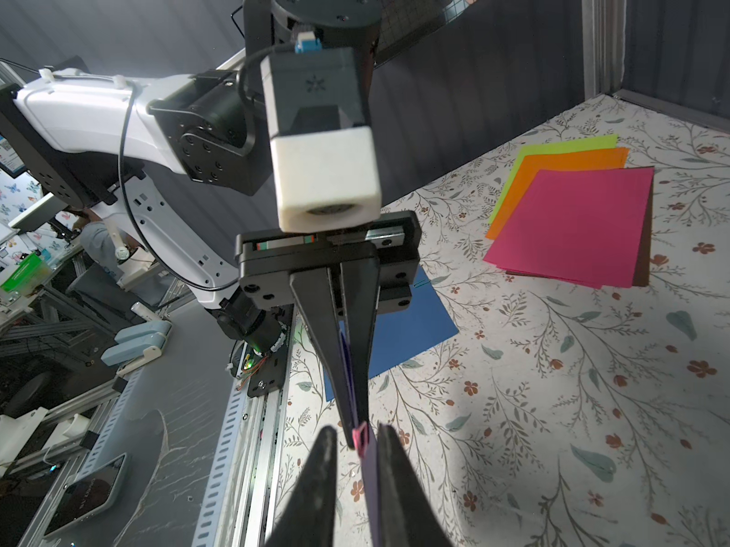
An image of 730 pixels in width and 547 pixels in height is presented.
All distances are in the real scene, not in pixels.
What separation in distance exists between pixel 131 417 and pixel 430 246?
71.5cm

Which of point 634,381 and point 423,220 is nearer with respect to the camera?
point 634,381

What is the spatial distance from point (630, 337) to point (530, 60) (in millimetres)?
553

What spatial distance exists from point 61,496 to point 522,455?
2.624 feet

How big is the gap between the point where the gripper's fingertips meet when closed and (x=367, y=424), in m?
0.04

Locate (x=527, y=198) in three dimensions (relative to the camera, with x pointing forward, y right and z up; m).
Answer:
(0.514, 0.270, 0.117)

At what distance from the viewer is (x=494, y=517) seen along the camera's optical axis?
28.1 cm

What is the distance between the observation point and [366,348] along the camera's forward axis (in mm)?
145

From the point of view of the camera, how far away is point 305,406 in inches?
18.11

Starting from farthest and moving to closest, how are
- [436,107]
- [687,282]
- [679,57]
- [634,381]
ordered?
[436,107]
[679,57]
[687,282]
[634,381]

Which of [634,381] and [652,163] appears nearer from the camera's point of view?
[634,381]

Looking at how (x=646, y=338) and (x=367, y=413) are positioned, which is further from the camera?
(x=646, y=338)

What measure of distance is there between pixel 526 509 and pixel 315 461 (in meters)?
0.29

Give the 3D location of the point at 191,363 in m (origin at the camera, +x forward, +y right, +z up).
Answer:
(0.680, -0.387, -0.186)

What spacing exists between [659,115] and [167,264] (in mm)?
788

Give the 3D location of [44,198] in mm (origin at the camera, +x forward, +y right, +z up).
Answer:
(766, -824, 179)

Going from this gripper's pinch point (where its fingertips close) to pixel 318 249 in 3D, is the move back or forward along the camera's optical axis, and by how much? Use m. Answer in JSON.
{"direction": "forward", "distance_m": 0.063}

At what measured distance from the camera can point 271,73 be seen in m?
0.09

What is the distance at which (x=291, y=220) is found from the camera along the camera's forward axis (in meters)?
0.10

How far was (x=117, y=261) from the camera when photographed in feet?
4.25

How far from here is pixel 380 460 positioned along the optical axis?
79mm

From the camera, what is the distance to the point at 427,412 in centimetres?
37.0

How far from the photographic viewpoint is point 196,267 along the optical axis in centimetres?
43.7

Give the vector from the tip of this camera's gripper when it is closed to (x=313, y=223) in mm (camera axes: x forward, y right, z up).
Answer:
(7, -16, 65)

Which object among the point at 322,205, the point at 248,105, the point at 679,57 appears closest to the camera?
the point at 322,205

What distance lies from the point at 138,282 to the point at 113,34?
0.99 m

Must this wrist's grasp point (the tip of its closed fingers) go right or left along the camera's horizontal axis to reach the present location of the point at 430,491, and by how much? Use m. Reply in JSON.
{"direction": "right", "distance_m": 0.067}
